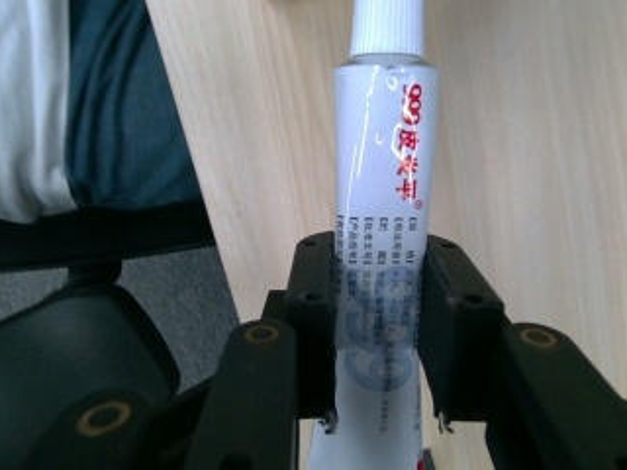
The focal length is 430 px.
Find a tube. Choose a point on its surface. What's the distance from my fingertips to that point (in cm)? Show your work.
Where the fingertips would meet: pixel (366, 259), depth ≈ 11.2 cm
Tube: pixel (386, 81), depth ≈ 8.4 cm
Forward = object depth − fingertip depth = 8.4 − 11.2 = -2.8 cm
Right of the fingertips ≈ 0.2 cm
Down from the fingertips ≈ -3.7 cm
Distance = √(forward² + right² + down²) = √((-2.8)² + 0.2² + (-3.7)²) = 4.6 cm
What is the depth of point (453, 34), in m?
0.215
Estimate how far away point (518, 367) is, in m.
0.065
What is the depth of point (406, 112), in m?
0.085
